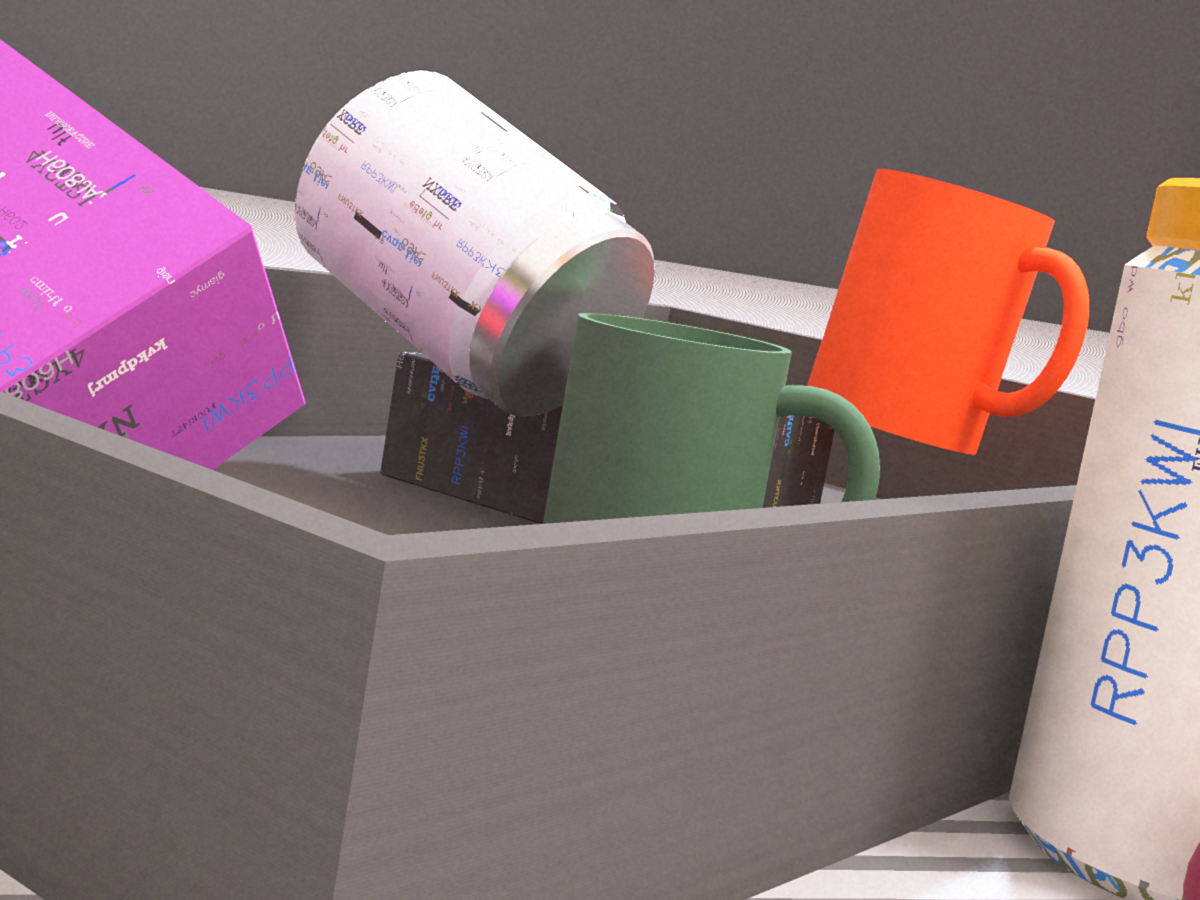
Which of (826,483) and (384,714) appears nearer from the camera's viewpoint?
(384,714)

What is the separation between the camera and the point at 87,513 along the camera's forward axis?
261 millimetres

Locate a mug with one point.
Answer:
(682,422)

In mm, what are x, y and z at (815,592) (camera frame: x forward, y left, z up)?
(312, -41, -27)

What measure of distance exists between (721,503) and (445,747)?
30.1cm

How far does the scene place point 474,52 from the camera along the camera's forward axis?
154.55 inches

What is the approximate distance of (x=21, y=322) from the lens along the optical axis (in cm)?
37.1

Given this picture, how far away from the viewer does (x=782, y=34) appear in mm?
4186

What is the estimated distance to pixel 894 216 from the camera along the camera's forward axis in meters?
0.686

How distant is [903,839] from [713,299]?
2320 millimetres

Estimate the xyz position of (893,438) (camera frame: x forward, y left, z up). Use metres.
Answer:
(0.830, -0.148, 0.006)

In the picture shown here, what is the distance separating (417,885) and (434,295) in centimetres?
34.9

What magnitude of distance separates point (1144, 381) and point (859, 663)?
0.086 metres

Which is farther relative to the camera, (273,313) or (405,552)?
(273,313)

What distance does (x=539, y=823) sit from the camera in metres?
0.260

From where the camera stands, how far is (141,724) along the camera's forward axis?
0.829 feet

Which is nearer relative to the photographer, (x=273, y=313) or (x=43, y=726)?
(x=43, y=726)

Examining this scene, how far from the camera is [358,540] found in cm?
22.9
